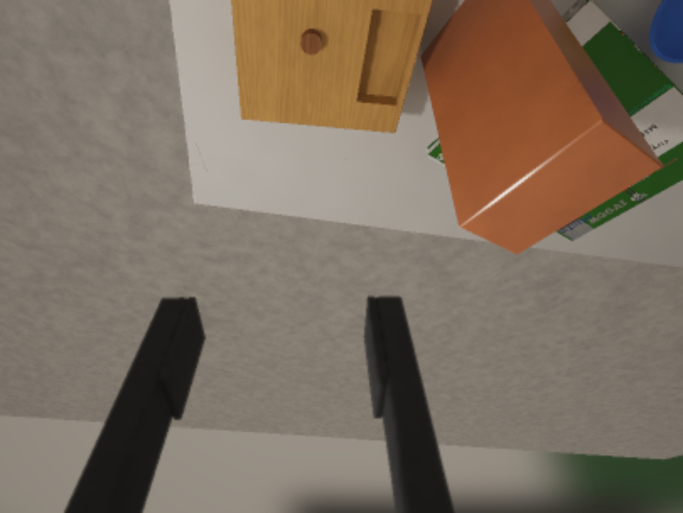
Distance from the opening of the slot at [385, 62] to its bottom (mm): 13 millimeters
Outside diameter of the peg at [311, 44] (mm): 15 millimeters
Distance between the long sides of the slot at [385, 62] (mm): 33 millimeters
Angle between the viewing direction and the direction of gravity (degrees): 53°
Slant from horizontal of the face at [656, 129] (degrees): 0°
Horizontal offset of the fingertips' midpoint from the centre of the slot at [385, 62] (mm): 79 millimeters
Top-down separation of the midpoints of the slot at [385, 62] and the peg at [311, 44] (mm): 57 millimeters
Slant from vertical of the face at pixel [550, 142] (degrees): 0°
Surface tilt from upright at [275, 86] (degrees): 90°
